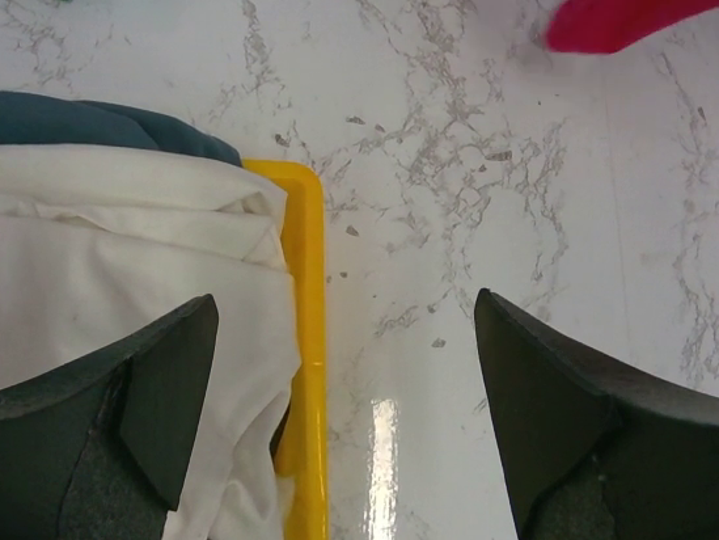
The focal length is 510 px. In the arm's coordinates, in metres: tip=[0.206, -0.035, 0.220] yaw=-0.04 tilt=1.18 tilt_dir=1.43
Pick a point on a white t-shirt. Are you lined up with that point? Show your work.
White t-shirt: at (81, 268)
Going straight down, the gripper lands at: (285, 350)
Error right in the image ≈ -0.098 m
Error up in the image ≈ 0.032 m
Image right, in the arm's axes = (cos(yaw), sin(yaw)) = (cos(-0.04), sin(-0.04)) = (0.999, -0.040)
Image up, in the arm's axes = (-sin(yaw), cos(yaw)) = (0.040, 0.999)
Move = error right * image right + error up * image up = -0.098 * (0.999, -0.040) + 0.032 * (0.040, 0.999) = (-0.097, 0.036) m
New position = tip + move = (0.206, -0.035) + (-0.097, 0.036) = (0.109, 0.001) m
Distance to move = sqrt((-0.097)^2 + 0.036^2) = 0.103 m
Lined up (within 0.02 m)? 0.103 >= 0.02, so no
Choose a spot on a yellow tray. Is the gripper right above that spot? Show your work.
Yellow tray: at (304, 361)
Going straight down, the gripper lands at: (285, 350)
Error right in the image ≈ 0.013 m
Error up in the image ≈ -0.005 m
Image right, in the arm's axes = (cos(yaw), sin(yaw)) = (cos(-0.04), sin(-0.04)) = (0.999, -0.040)
Image up, in the arm's axes = (-sin(yaw), cos(yaw)) = (0.040, 0.999)
Move = error right * image right + error up * image up = 0.013 * (0.999, -0.040) + (-0.005) * (0.040, 0.999) = (0.013, -0.006) m
New position = tip + move = (0.206, -0.035) + (0.013, -0.006) = (0.219, -0.041) m
Distance to move = sqrt(0.013^2 + (-0.006)^2) = 0.014 m
Lined up (within 0.02 m)? 0.014 < 0.02, so yes
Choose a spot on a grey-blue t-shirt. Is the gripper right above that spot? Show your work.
Grey-blue t-shirt: at (55, 123)
Going straight down, the gripper lands at: (285, 350)
Error right in the image ≈ -0.125 m
Error up in the image ≈ 0.110 m
Image right, in the arm's axes = (cos(yaw), sin(yaw)) = (cos(-0.04), sin(-0.04)) = (0.999, -0.040)
Image up, in the arm's axes = (-sin(yaw), cos(yaw)) = (0.040, 0.999)
Move = error right * image right + error up * image up = -0.125 * (0.999, -0.040) + 0.110 * (0.040, 0.999) = (-0.120, 0.115) m
New position = tip + move = (0.206, -0.035) + (-0.120, 0.115) = (0.086, 0.080) m
Distance to move = sqrt((-0.120)^2 + 0.115^2) = 0.166 m
Lined up (within 0.02 m)? 0.166 >= 0.02, so no
